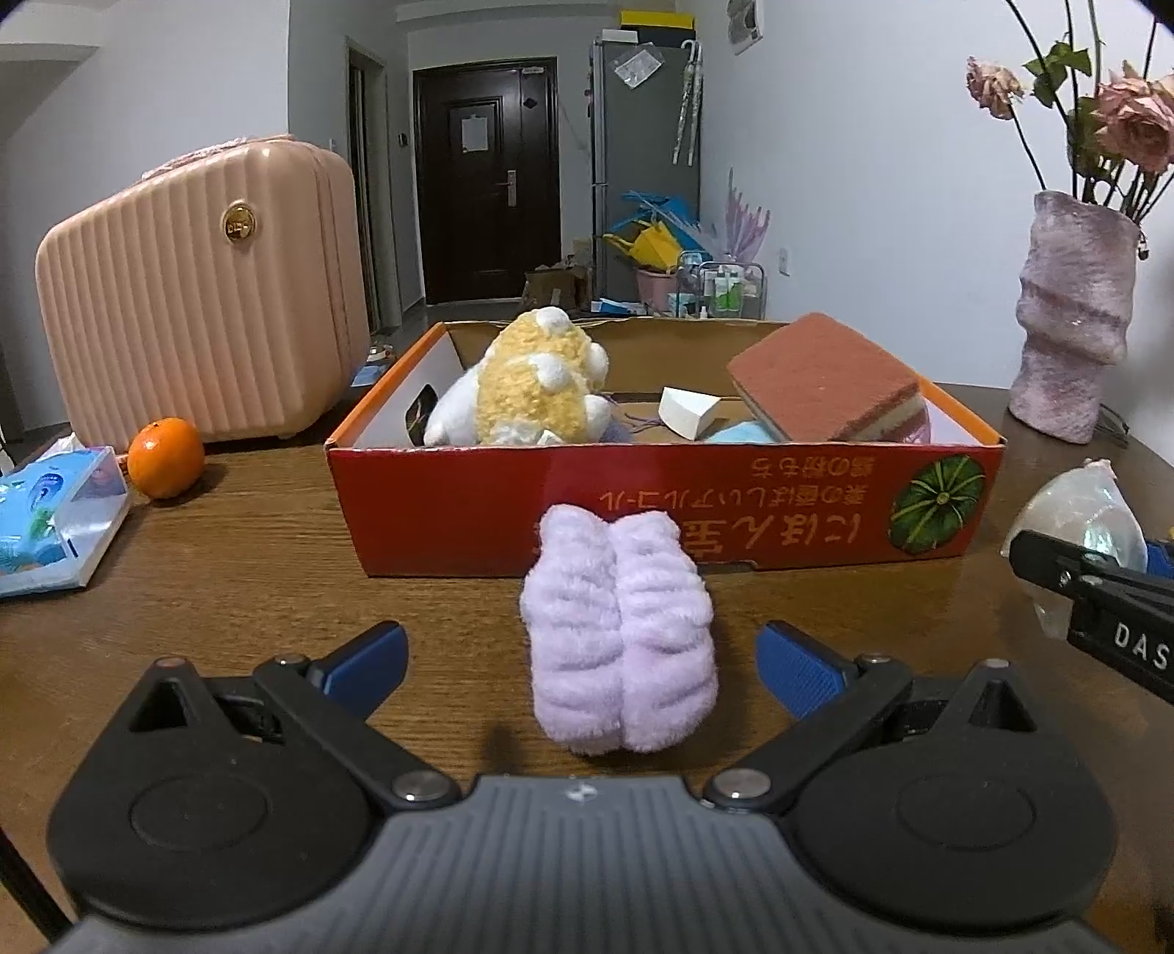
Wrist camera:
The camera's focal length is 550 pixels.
[request] Suppose the image is mirrored so that its top and bottom trade places. Is the brown sponge then on the right or left side?
[reply] right
[request] To tow the pink suitcase at pixel (205,296) further from the centre of the photo, which side of it should the rope be tied to, left or right?
[reply] left
